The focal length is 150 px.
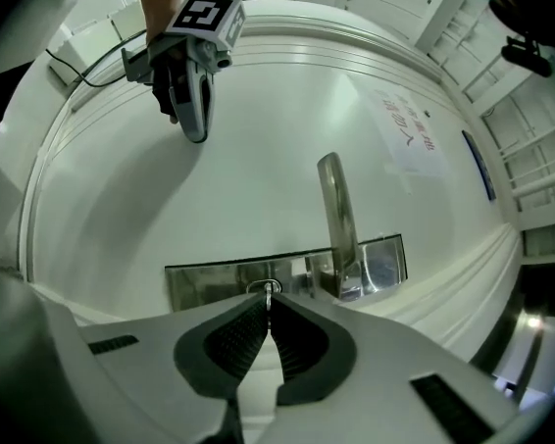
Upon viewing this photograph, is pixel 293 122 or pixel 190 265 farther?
pixel 293 122

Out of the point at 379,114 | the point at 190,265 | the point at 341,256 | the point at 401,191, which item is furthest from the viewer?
the point at 379,114

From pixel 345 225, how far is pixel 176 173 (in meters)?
0.232

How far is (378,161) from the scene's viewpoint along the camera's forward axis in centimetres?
21.6

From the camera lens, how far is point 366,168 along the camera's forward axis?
212mm

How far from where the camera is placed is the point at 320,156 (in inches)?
8.24

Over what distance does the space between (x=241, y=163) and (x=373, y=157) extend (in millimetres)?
214

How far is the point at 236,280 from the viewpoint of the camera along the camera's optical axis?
0.162 metres

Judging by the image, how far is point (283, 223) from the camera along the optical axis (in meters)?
0.187

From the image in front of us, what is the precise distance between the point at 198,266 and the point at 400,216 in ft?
0.995

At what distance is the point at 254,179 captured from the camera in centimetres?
19.6

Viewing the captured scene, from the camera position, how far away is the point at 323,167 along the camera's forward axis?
13.5 centimetres

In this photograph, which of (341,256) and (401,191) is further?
(401,191)

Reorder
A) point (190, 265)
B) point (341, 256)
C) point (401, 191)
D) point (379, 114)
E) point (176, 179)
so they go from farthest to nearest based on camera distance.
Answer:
point (379, 114) → point (401, 191) → point (176, 179) → point (190, 265) → point (341, 256)

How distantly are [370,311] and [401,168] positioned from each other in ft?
0.798

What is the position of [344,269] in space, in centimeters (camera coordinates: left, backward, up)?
(-5.5, -11.4, -3.8)

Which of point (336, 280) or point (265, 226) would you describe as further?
point (265, 226)

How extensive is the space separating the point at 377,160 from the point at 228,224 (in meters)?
0.257

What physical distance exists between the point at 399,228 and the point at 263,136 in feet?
0.835

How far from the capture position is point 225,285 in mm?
159

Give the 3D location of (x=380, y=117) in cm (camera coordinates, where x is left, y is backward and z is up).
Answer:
(-21.8, -23.8, 21.8)

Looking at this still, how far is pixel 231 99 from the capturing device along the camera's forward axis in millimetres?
220

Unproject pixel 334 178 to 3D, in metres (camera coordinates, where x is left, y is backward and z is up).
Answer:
(-0.051, -0.125, 0.038)
